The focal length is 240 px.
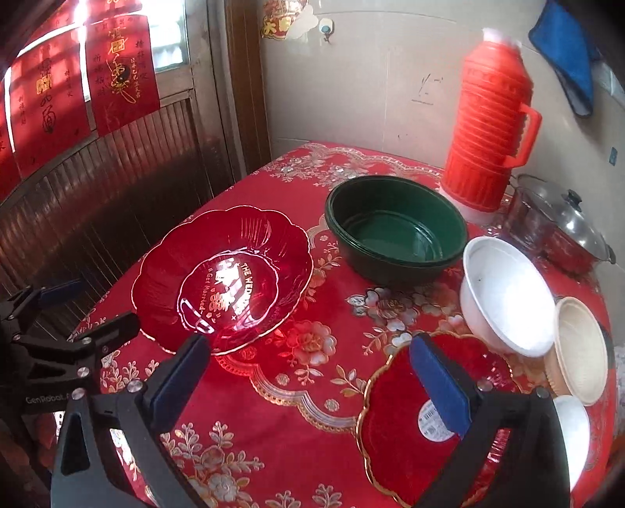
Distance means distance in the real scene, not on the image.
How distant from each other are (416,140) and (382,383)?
1.792 feet

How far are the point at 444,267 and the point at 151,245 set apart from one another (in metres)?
0.635

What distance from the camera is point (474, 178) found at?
0.298m

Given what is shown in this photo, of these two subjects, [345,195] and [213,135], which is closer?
[345,195]

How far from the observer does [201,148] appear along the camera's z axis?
55.5 centimetres

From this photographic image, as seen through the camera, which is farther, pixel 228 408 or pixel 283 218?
pixel 283 218

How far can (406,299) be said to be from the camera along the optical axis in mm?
247

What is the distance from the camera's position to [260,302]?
0.252 metres

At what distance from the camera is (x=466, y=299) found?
0.198m

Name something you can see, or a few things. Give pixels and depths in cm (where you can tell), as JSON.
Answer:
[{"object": "lidded glass pot", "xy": [558, 227]}, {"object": "orange thermos", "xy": [488, 121], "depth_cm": 22.6}, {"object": "cream bowl", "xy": [578, 347]}, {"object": "smaller red scalloped plate", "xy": [394, 429], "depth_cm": 15.4}, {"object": "green bowl", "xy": [394, 231], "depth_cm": 32.4}, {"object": "white bowl", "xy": [503, 297], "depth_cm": 22.6}]

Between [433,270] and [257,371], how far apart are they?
18.9 cm

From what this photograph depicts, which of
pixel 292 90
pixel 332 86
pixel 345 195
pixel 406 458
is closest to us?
pixel 406 458

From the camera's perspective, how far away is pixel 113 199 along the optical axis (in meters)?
0.387

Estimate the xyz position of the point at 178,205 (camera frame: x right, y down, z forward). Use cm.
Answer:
(-35.4, -15.8, 56.6)

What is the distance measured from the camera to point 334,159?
0.514m

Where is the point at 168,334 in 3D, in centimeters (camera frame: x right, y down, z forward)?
(-13.7, 6.8, 19.8)

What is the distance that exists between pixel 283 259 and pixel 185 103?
51.8cm

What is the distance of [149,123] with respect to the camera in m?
0.389
